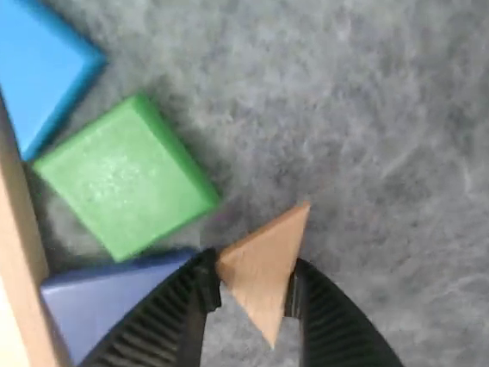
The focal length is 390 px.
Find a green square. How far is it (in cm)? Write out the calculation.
Position in the image: (126, 176)
Edges: (87, 127), (164, 234)
Apparent size = √((164 - 87)² + (234 - 127)²) = 132 px
Physical size ≈ 3.5 cm
Distance from the camera = focal length × physical size / apparent size = 390 × 3.5 / 132 = 10.3 cm
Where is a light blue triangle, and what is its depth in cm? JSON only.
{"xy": [46, 65], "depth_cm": 9.7}
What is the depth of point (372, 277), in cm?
12.7
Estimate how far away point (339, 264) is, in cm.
12.5
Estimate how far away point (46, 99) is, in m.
0.100
